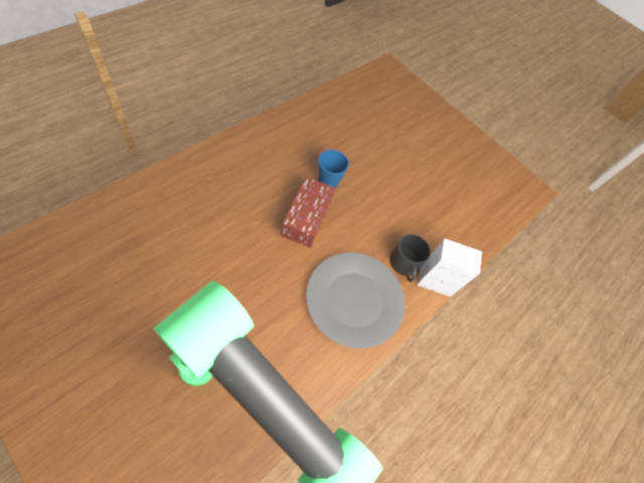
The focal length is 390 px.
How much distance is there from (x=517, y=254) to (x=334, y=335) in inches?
67.44

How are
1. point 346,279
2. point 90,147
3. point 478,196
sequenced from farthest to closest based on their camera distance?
point 90,147 > point 478,196 > point 346,279

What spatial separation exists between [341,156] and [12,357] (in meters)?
0.957

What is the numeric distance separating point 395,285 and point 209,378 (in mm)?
535

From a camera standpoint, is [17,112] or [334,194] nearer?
[334,194]

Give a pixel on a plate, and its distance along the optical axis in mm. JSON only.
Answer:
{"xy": [355, 300], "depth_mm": 1058}

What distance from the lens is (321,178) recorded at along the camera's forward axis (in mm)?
1183

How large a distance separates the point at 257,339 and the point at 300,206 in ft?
1.229

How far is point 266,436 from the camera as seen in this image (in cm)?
87.3

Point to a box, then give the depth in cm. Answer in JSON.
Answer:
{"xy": [307, 212], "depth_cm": 108.7}

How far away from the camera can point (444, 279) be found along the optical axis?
104.5 centimetres

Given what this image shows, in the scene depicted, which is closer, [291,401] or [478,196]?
[291,401]

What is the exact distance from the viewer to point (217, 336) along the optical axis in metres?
0.335

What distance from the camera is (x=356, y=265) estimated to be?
1.103 m

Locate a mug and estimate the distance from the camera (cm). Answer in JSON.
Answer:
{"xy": [412, 252], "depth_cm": 116.1}

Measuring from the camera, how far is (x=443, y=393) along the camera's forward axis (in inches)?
72.06

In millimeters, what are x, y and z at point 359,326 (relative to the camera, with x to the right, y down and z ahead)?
(99, 222, 1025)

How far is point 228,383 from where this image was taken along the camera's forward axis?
1.142 feet

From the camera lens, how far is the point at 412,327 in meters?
1.051

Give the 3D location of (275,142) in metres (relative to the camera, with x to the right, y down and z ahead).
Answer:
(-0.153, -0.324, 1.283)
